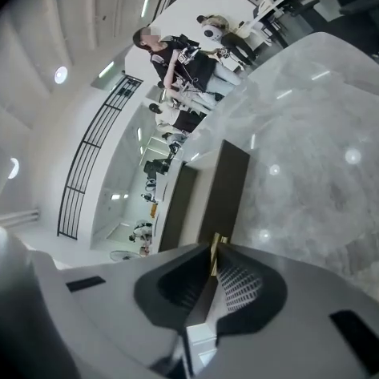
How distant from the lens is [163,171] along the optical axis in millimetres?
3087

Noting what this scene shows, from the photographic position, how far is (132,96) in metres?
3.55

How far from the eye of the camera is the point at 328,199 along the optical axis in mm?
91

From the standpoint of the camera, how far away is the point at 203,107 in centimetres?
250.5

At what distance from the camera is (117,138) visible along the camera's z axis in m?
3.52

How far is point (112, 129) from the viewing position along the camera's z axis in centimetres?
345.0

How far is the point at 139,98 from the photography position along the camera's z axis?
3.62 m
